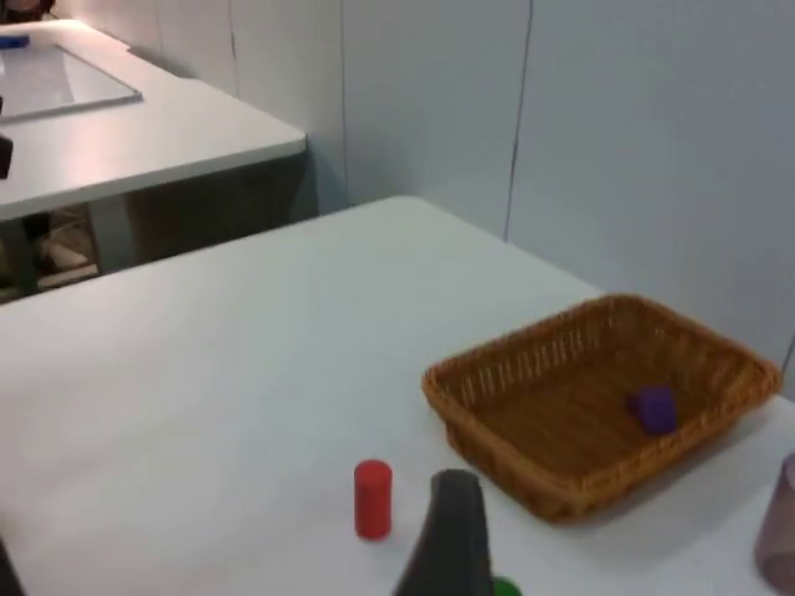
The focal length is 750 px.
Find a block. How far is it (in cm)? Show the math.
Pixel: (651, 407)
Edges: (636, 418), (676, 404)
Apparent span = sqrt((676 - 636)^2 + (418 - 404)^2) = 42 px
Physical span: about 3.9 cm
Depth = focal length * physical span / apparent span = 750 * 3.9 / 42 = 69.6 cm
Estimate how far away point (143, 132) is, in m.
1.418
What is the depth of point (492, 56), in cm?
100.8
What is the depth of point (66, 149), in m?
1.324
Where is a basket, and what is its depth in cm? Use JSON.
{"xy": [492, 442], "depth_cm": 60.7}
